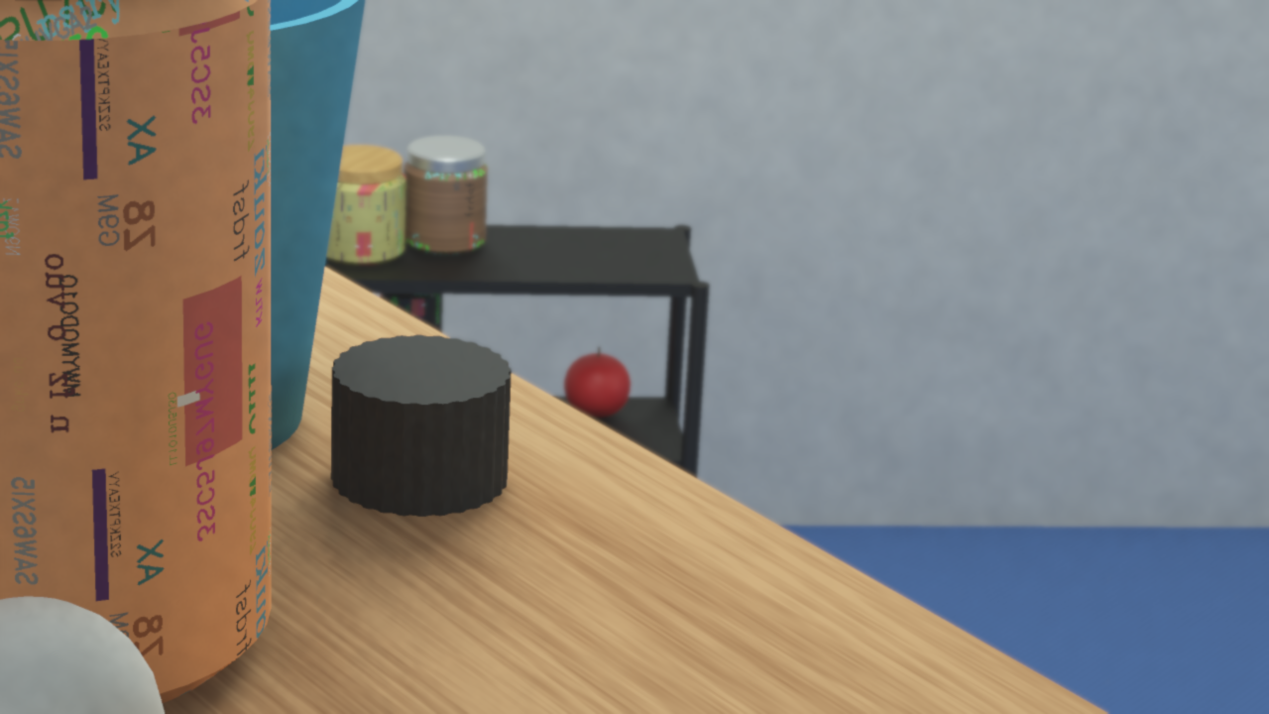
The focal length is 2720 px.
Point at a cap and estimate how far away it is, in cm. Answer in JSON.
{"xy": [419, 424], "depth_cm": 54.8}
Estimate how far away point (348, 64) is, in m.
0.557
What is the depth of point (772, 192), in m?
3.611
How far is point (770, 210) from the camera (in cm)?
362.1
